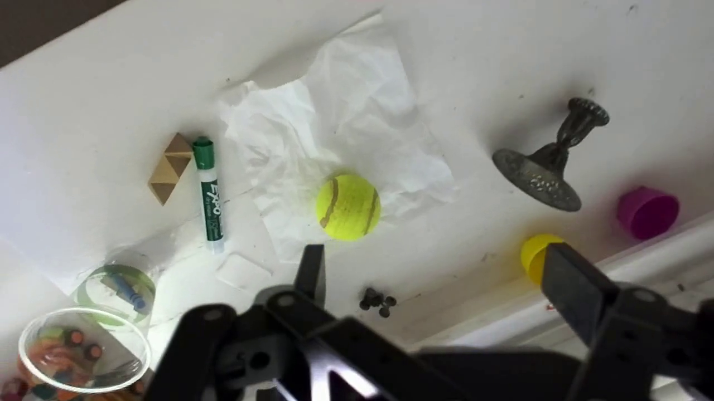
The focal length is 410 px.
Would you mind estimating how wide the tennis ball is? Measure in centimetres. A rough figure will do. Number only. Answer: 6
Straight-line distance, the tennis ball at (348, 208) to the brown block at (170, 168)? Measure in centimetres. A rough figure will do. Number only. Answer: 16
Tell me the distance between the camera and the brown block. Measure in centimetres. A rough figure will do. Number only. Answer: 36
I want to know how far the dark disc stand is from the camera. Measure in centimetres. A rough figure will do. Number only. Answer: 39
